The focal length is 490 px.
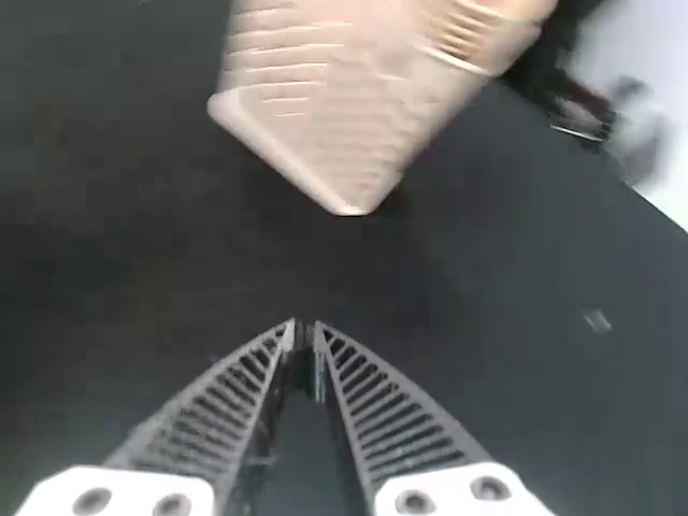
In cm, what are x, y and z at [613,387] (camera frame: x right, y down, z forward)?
(20.8, 10.3, 37.1)

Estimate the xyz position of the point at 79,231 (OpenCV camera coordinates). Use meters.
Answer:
(-0.153, -0.011, 0.290)

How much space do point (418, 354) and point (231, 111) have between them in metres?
0.21

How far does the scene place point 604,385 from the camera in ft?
1.21

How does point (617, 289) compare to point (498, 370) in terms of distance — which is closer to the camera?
point (498, 370)

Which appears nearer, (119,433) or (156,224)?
(119,433)

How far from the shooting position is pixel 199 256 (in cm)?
30.8

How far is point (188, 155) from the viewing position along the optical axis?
330 millimetres

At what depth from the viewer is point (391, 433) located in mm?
89

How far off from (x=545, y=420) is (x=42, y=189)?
0.36 metres

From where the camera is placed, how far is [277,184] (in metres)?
0.34

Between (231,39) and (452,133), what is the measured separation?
19.3cm

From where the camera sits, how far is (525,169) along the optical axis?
425mm

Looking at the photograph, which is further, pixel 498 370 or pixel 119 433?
pixel 498 370

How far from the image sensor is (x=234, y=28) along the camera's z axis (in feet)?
1.25

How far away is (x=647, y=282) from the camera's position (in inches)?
16.62

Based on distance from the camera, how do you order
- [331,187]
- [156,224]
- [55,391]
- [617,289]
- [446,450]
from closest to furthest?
[446,450]
[55,391]
[156,224]
[331,187]
[617,289]

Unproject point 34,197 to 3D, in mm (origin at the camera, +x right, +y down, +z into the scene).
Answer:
(-178, -31, 288)

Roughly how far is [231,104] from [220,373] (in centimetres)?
27.6

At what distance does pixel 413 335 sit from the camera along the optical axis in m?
0.34

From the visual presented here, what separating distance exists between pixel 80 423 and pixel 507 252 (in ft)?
1.03

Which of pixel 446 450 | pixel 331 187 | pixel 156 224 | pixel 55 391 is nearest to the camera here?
pixel 446 450

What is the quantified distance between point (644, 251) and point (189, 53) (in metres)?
0.41
